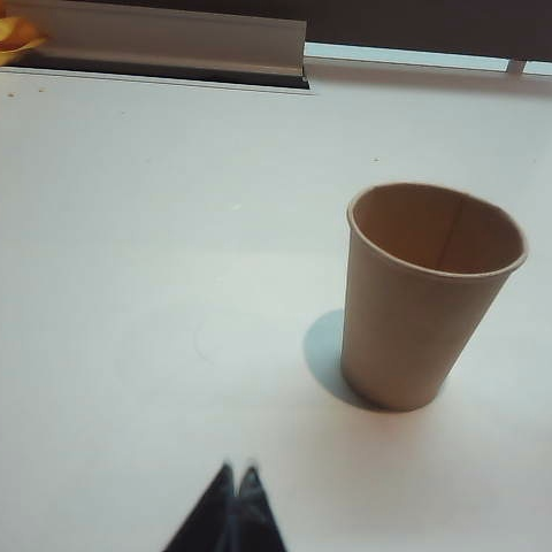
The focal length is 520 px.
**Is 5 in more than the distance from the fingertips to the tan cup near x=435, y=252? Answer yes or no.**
No.

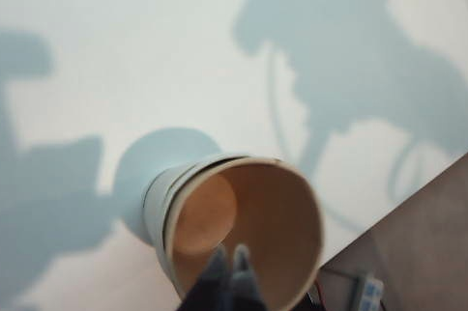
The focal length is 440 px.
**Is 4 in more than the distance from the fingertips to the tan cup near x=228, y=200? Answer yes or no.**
No.

